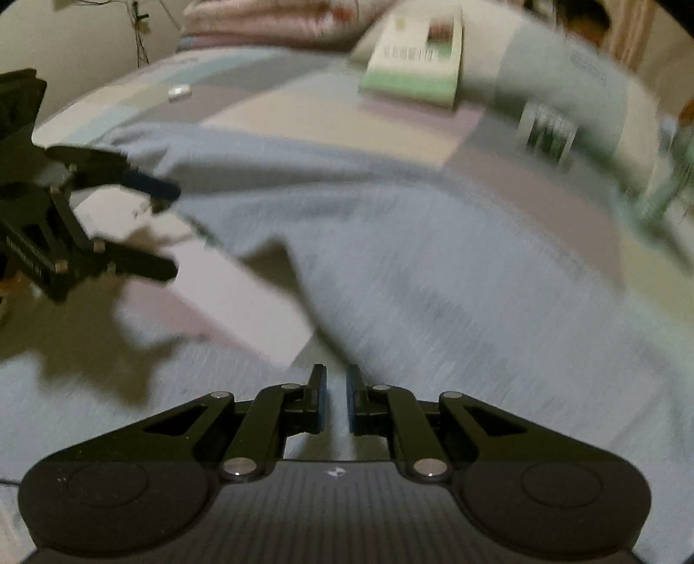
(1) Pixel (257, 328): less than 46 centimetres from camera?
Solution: yes
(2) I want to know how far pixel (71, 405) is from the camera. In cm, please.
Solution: 15.8
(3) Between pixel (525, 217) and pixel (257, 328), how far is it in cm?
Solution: 27.6
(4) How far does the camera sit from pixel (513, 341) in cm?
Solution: 19.7
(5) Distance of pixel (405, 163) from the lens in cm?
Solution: 31.6
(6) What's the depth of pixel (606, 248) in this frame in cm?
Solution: 26.6
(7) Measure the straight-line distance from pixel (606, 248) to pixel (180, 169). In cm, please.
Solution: 45.7
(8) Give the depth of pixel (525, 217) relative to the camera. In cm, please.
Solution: 28.3
